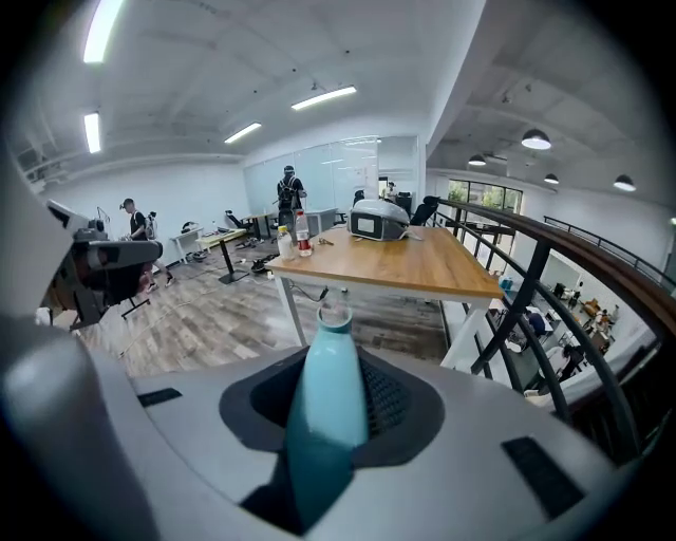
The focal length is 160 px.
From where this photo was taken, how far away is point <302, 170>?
Roughly 12.8 feet.
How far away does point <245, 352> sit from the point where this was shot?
Roughly 3.7 feet.
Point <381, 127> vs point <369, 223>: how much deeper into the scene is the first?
Roughly 6.0 feet.
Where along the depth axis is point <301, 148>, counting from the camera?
Roughly 12.0 feet.
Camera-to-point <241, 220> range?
Roughly 16.2 feet.
